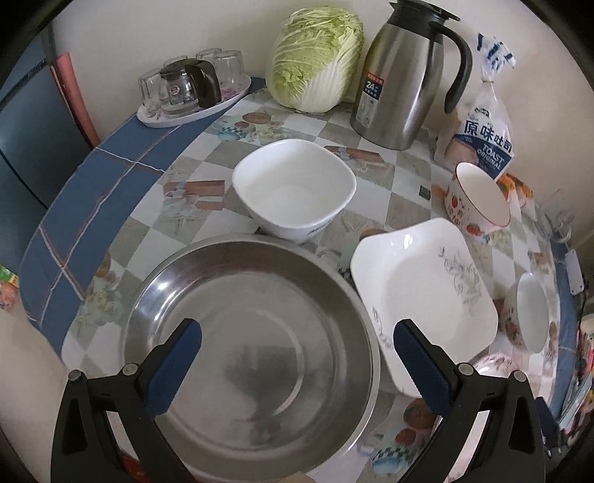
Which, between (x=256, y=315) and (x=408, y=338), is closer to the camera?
(x=408, y=338)

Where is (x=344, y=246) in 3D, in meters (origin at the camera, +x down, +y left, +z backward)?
(-0.009, -0.054, -0.250)

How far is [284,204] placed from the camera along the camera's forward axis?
0.269 m

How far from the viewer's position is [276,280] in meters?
0.227

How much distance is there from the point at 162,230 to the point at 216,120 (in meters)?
0.236

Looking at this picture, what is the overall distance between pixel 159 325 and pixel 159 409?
0.162 metres

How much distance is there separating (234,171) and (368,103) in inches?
9.99

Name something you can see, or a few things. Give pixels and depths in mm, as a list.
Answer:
- steel basin (253, 353): 195 mm

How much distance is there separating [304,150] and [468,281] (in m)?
0.253

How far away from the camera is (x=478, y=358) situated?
168 millimetres

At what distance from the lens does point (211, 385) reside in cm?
17.7

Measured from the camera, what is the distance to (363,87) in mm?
282

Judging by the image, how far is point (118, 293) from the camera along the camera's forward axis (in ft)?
0.677

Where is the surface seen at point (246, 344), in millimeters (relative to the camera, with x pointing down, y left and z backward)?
(83, 46, -199)

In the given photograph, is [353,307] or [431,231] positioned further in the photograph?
[431,231]

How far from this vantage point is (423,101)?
0.829 ft

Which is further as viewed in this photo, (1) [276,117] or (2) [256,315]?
(1) [276,117]

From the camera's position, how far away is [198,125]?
1.113 ft
